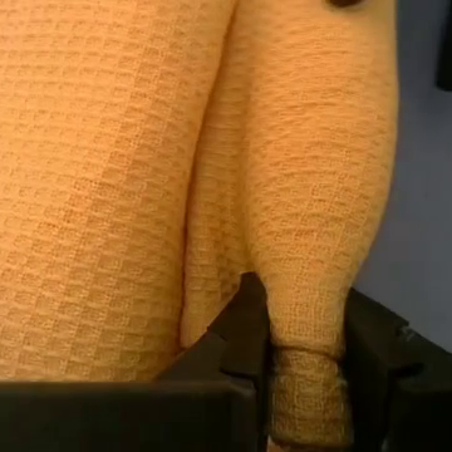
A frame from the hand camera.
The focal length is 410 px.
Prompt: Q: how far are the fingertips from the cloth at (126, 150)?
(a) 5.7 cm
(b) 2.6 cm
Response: a

